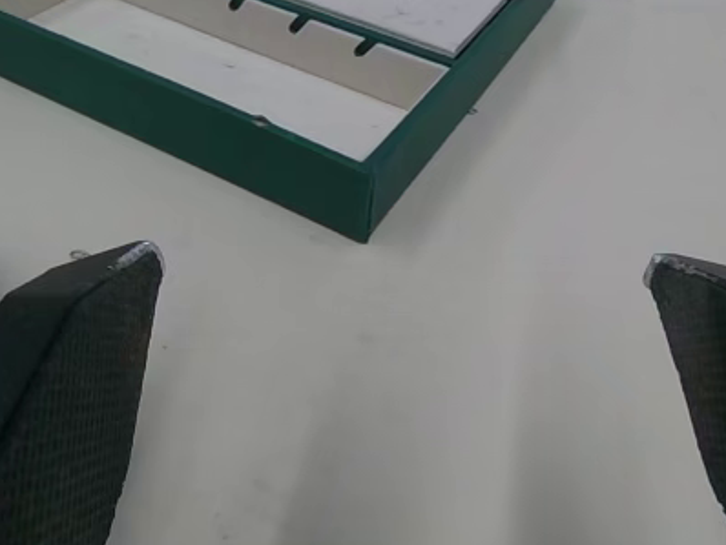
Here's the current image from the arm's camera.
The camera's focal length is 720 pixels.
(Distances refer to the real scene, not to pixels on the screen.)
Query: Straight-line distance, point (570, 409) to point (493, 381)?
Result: Around 0.016 m.
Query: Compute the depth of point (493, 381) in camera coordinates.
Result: Around 0.153 m.
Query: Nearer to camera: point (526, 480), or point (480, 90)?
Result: Point (526, 480).
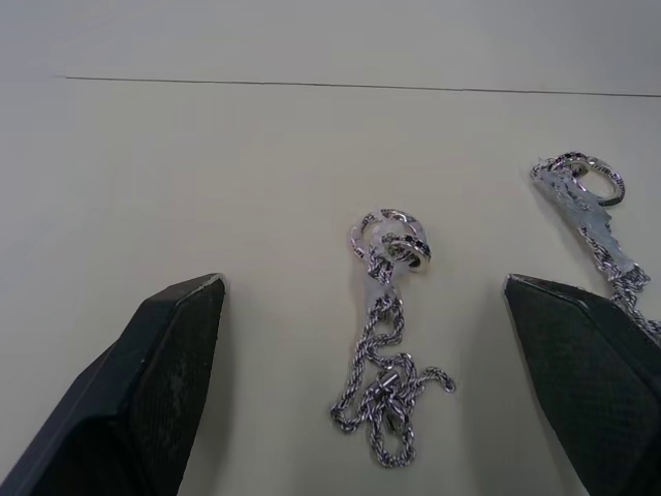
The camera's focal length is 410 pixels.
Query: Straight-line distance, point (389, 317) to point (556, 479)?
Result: Around 0.047 m.
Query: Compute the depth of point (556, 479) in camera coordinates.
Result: Around 0.080 m.
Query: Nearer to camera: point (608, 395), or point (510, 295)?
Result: Point (608, 395).
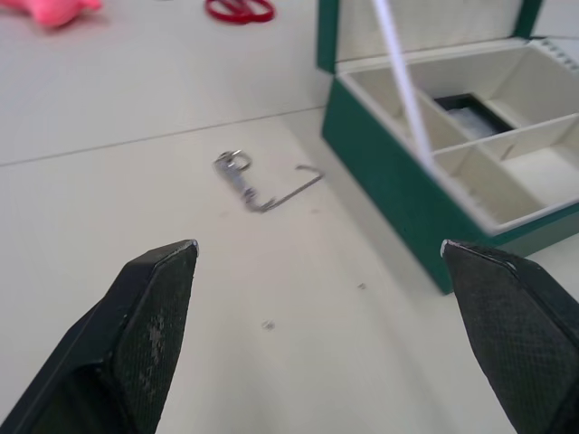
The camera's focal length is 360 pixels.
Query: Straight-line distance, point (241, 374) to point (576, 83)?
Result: Around 0.367 m.
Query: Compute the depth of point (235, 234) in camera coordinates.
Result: Around 0.234 m.
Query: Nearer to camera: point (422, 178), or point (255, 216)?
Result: Point (422, 178).
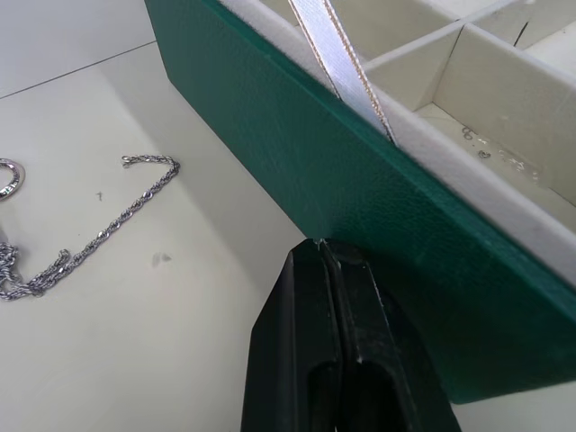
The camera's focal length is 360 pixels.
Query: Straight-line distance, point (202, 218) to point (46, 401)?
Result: Around 0.067 m.
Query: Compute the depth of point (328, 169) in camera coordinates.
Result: Around 0.082 m.
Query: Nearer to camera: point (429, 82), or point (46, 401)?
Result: Point (46, 401).
